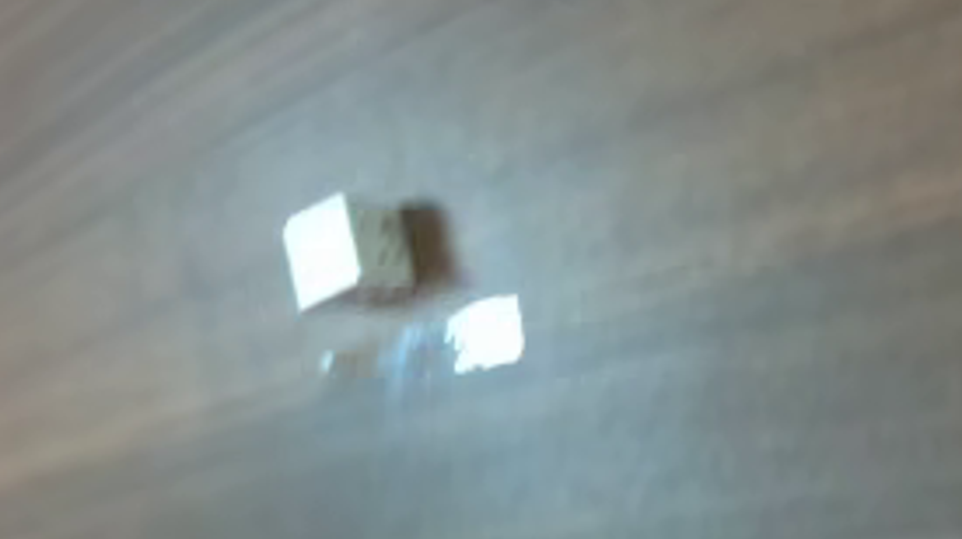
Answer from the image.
The physical width of the stray cube at (351, 264) comes out to 0.042 m.
